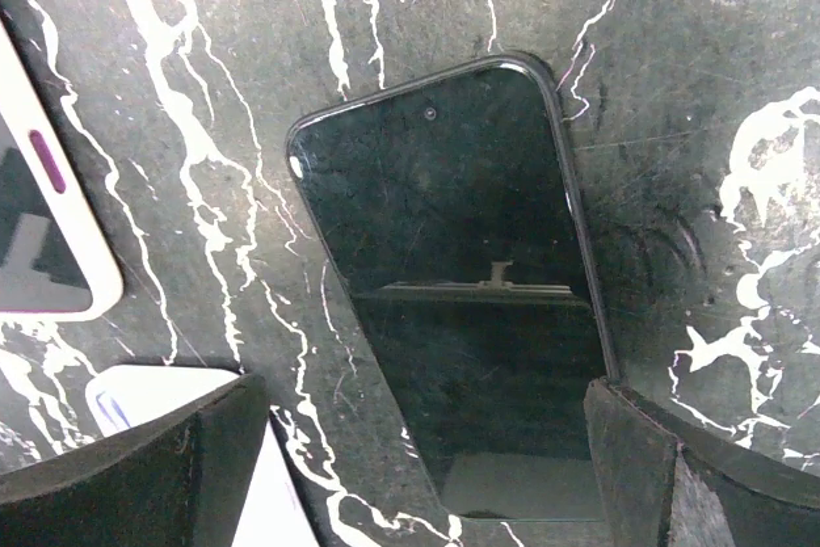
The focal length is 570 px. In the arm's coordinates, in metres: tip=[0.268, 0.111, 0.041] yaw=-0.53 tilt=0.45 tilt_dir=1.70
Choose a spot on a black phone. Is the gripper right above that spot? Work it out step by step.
Black phone: at (434, 177)
Where the gripper would land: (448, 341)
Offset right in the image ≈ -0.002 m
Offset up in the image ≈ 0.050 m
Image right, in the arm's axes = (cos(yaw), sin(yaw)) = (cos(-0.53), sin(-0.53)) = (0.863, -0.506)
Image up, in the arm's axes = (-sin(yaw), cos(yaw)) = (0.506, 0.863)
Move = offset right · image right + offset up · image up = -0.002 · (0.863, -0.506) + 0.050 · (0.506, 0.863) = (0.024, 0.044) m
New position = tip + move = (0.268, 0.111) + (0.024, 0.044) = (0.292, 0.155) m
Distance to move = √(0.024² + 0.044²) = 0.050 m
Lined up (within 0.02 m)? 0.050 ≥ 0.02, so no
